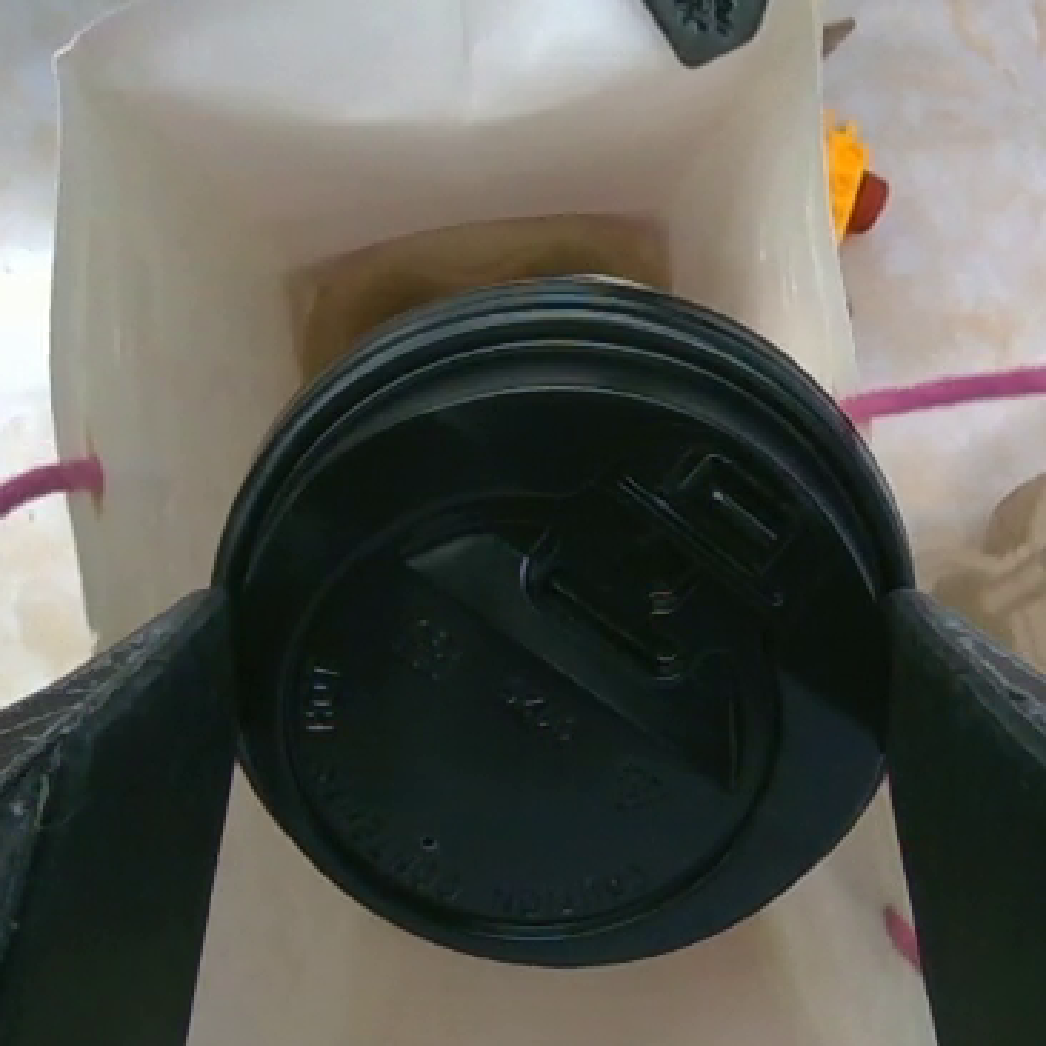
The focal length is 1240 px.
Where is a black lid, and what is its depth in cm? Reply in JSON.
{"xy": [561, 567], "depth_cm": 13.5}
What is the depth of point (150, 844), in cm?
10.9
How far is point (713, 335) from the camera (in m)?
0.140
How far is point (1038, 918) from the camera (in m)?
0.097
